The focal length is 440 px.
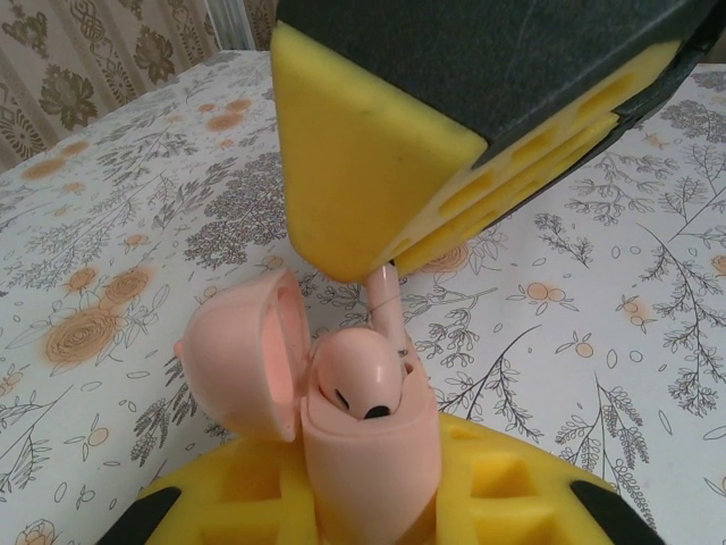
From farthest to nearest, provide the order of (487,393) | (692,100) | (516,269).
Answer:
1. (692,100)
2. (516,269)
3. (487,393)

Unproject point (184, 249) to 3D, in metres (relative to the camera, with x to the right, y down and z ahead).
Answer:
(-0.129, -0.017, 0.311)

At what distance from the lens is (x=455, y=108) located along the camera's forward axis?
0.174ft

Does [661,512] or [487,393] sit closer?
[661,512]

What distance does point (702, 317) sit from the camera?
0.720 ft

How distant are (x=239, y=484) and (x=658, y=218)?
0.298 meters

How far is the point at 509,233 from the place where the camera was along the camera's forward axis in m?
0.283

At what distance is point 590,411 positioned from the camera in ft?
0.627

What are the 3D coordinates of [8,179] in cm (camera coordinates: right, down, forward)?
(-35.0, -9.1, 42.7)

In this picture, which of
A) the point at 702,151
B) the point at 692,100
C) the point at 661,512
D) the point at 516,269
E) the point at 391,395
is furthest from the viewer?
the point at 692,100

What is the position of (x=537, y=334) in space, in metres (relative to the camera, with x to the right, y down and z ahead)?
(0.086, 0.031, 0.224)

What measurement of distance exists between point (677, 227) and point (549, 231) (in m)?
0.075

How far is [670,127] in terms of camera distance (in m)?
0.353

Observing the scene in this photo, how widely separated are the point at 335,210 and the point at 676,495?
0.589 feet

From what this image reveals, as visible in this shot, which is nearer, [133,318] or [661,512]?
[661,512]

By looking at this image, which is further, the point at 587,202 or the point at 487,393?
the point at 587,202

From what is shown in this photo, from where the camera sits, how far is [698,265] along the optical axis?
245mm

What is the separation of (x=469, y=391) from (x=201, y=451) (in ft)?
0.411

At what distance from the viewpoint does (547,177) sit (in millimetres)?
101

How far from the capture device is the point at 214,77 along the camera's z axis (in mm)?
574

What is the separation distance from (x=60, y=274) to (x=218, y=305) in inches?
12.21

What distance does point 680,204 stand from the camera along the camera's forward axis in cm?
28.4

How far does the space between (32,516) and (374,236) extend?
216mm
